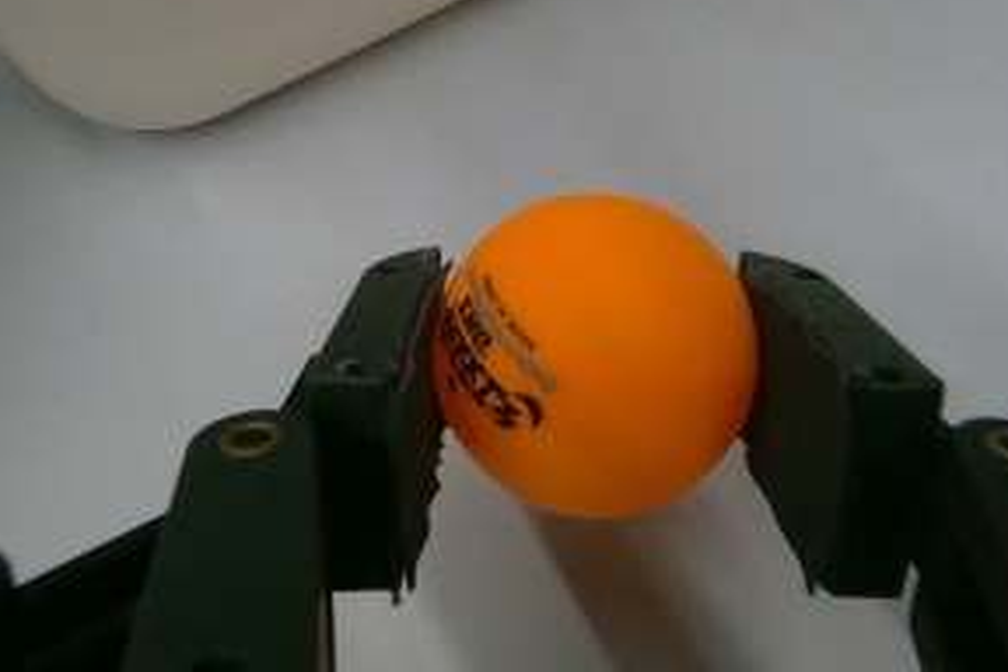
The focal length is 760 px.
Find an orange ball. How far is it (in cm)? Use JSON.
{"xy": [593, 348], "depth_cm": 6.6}
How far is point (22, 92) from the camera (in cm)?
19.0
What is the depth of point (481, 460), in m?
0.075
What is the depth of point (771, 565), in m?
0.119
